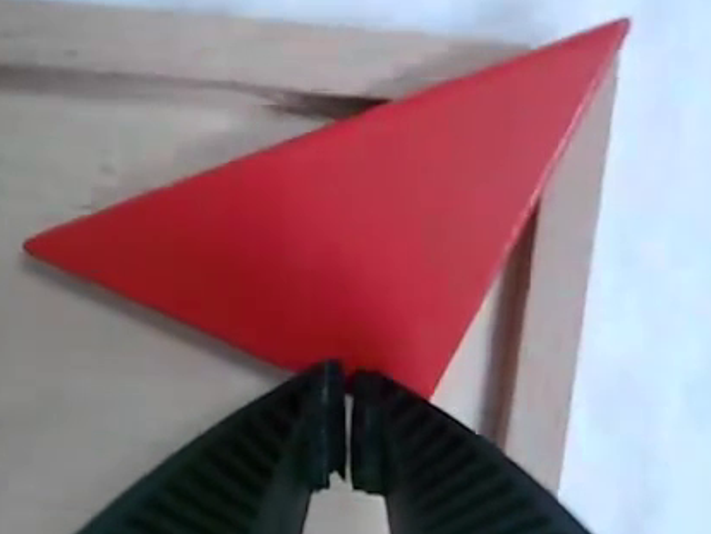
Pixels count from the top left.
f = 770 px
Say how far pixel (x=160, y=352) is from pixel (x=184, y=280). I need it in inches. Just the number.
0.6
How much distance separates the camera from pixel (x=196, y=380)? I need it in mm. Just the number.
130
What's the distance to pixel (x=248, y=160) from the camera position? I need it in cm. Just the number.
11.9
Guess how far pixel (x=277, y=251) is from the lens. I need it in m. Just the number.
0.122
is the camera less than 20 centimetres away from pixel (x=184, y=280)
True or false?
true
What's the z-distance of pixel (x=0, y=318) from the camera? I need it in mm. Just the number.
129
